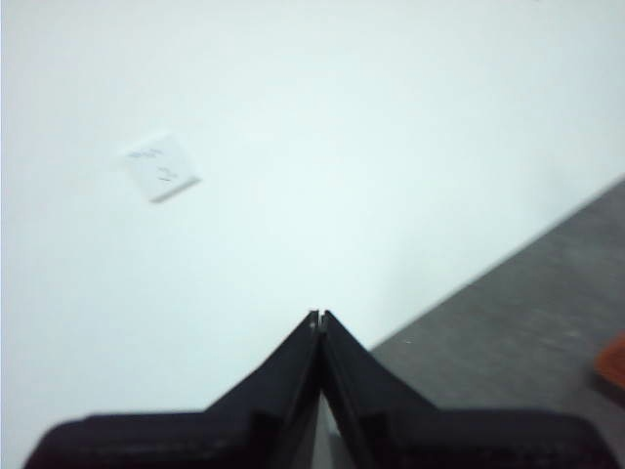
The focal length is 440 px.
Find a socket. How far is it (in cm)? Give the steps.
Pixel: (159, 168)
Endpoints: (144, 141), (177, 194)
Size in pixels = sqrt((177 - 144)^2 + (194 - 141)^2) = 62 px
True size ≈ 9.8 cm
Depth = focal length * true size / size in pixels = 440 * 9.8 / 62 = 69.5 cm
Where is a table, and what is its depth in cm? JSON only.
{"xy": [527, 332], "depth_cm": 75.4}
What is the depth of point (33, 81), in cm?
65.7
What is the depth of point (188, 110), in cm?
73.0
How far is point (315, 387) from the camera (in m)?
0.116
